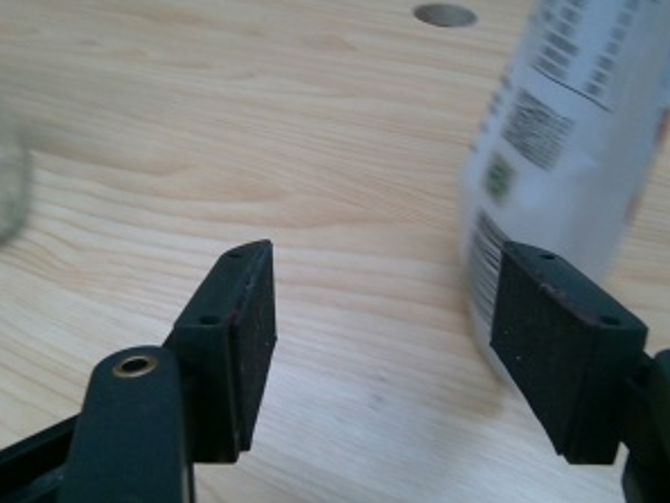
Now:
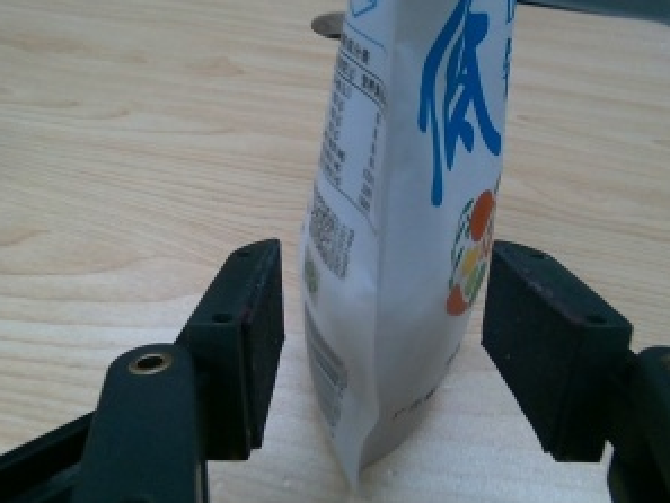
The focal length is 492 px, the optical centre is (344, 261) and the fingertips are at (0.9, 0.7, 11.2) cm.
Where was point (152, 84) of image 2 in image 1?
[272, 54]
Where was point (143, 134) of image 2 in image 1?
[270, 93]
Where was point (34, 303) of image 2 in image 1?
[193, 222]
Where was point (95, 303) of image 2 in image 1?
[248, 225]
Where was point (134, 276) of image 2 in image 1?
[279, 206]
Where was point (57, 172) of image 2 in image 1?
[197, 120]
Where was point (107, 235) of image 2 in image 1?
[250, 172]
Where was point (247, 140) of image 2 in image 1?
[366, 104]
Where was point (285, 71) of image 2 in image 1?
[393, 49]
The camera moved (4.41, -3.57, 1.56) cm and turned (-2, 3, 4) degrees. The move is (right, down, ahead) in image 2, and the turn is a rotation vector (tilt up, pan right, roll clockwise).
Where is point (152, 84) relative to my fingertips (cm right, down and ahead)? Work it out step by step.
Same point in image 1: (272, 54)
Lens distortion: small
Without the rotation = (272, 54) rotated by (2, -3, -4) degrees = (229, 38)
Parallax in x = 229 - 152 = 77 px
Pixels from centre = 229 - 344 = -115 px
Depth = (focal length * move right - pixels from centre * move ahead) / parallax = (492 * 4.41 - (-115) * 1.56) / 77 = (2169.72 - (-179.4)) / 77 = 2349.12 / 77 = 30.5 cm
Right of the camera = (x - centre x) * depth / focal length = (152 - 344) * 30.5 / 492 = -11.9 cm
Down from the camera = (y - centre y) * depth / focal length = (84 - 261) * 30.5 / 492 = -11.0 cm
From the fingertips = (right, down, depth) - fingertips = (-11.9, -11.0, 30.5) - (0.9, 0.7, 11.2) = (-12.8, -11.7, 19.3) cm
Would the fingertips close on that exact spot? no
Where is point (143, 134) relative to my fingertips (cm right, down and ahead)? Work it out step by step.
Same point in image 1: (270, 93)
Lens distortion: small
Without the rotation = (270, 93) rotated by (2, -3, -4) degrees = (230, 78)
Parallax in x = 230 - 143 = 87 px
Pixels from centre = 230 - 344 = -114 px
Depth = (focal length * move right - pixels from centre * move ahead) / parallax = (492 * 4.41 - (-114) * 1.56) / 87 = (2169.72 - (-177.84)) / 87 = 2347.56 / 87 = 27.0 cm
Right of the camera = (x - centre x) * depth / focal length = (143 - 344) * 27.0 / 492 = -11.0 cm
Down from the camera = (y - centre y) * depth / focal length = (134 - 261) * 27.0 / 492 = -7.0 cm
From the fingertips = (right, down, depth) - fingertips = (-11.0, -7.0, 27.0) - (0.9, 0.7, 11.2) = (-11.9, -7.7, 15.8) cm
Would the fingertips close on that exact spot? no
